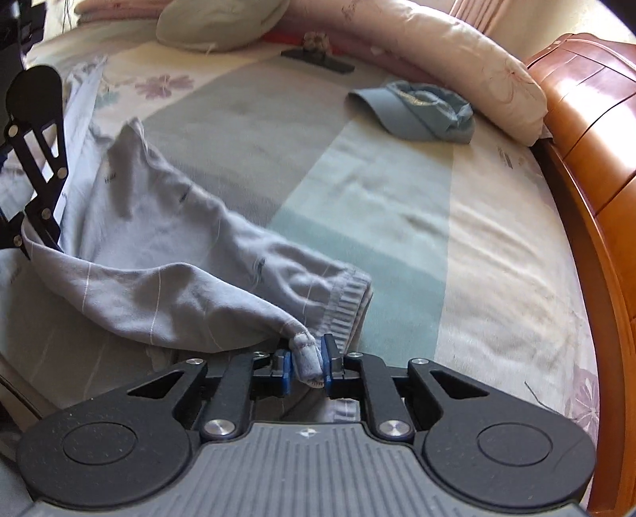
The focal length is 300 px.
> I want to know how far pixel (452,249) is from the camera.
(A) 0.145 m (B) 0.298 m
B
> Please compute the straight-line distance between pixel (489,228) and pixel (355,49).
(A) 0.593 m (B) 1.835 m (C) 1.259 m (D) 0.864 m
A
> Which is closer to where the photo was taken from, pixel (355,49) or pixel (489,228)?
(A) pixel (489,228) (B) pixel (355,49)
A
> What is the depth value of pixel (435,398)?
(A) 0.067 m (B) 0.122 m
A
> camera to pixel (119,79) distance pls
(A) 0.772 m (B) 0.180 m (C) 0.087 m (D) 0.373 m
D
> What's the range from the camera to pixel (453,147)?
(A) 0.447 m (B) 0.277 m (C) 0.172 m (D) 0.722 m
A
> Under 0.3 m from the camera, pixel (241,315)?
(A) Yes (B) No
A
